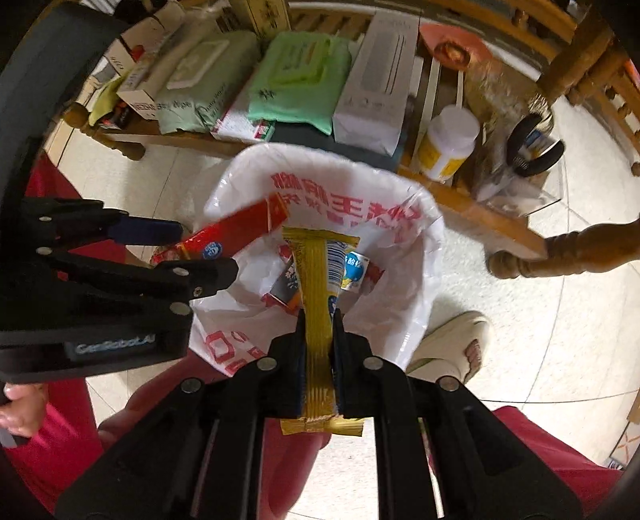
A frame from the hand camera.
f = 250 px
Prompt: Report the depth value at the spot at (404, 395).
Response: approx. 5.7 cm

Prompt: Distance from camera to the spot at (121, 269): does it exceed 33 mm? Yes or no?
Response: yes

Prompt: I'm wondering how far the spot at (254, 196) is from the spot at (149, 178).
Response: approx. 44.6 cm

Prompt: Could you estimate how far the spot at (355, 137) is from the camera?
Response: approx. 21.9 cm

